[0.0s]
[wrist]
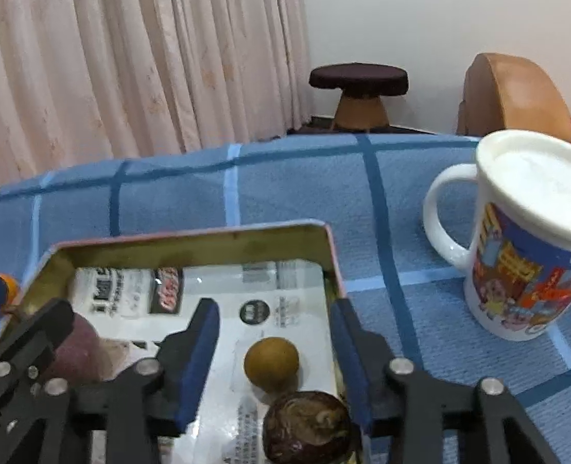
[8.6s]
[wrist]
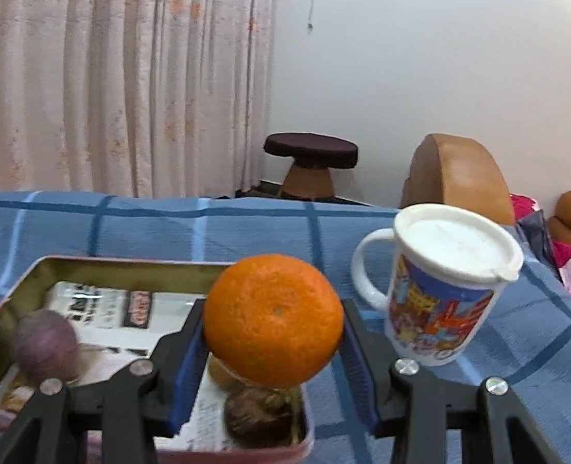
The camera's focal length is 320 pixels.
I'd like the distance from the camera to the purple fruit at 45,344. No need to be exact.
The camera is 0.14 m from the purple fruit at 45,344.
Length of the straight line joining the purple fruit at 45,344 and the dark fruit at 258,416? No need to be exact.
They're about 0.13 m apart.
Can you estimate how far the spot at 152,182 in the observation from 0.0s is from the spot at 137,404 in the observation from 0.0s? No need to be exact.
Somewhere around 0.21 m.
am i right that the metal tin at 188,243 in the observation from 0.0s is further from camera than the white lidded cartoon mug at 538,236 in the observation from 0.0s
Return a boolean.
True
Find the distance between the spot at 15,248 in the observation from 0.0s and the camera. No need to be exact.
Close to 0.24 m.
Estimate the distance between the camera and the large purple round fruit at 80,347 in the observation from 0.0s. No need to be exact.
The camera is 0.14 m from the large purple round fruit at 80,347 in the observation from 0.0s.
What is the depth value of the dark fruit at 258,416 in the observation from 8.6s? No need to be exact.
0.14 m.
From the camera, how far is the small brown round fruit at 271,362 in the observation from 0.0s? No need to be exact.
It's roughly 0.14 m from the lens.
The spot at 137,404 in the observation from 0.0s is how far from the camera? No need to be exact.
0.06 m, roughly.
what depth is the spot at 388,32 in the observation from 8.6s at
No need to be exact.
The camera is 1.88 m from the spot at 388,32 in the observation from 8.6s.
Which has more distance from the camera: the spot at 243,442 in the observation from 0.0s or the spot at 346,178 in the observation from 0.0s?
The spot at 346,178 in the observation from 0.0s is further away.
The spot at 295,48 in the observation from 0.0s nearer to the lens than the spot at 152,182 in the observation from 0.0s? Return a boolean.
False
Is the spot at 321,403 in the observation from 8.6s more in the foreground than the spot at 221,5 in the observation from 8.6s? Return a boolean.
True
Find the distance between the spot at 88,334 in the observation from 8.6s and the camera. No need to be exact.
I'd estimate 0.20 m.
